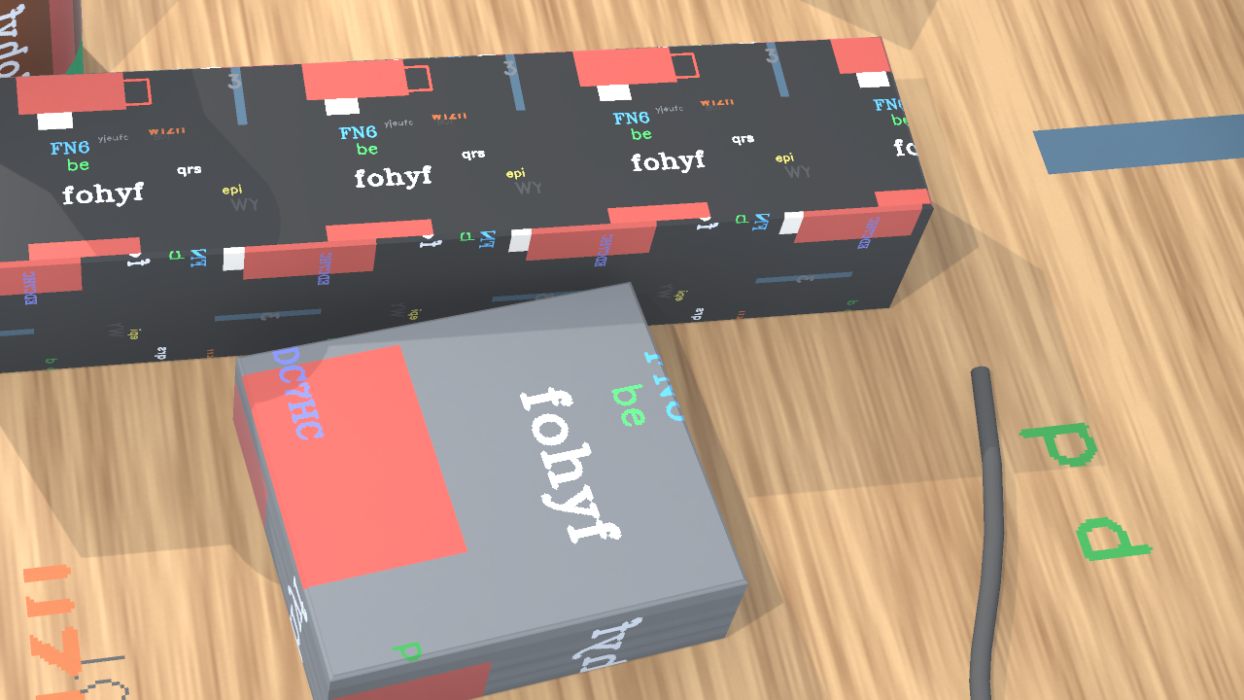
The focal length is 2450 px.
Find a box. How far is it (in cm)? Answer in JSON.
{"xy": [484, 500], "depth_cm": 45.6}
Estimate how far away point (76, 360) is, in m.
0.483
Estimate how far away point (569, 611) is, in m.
0.446
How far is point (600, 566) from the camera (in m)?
0.452
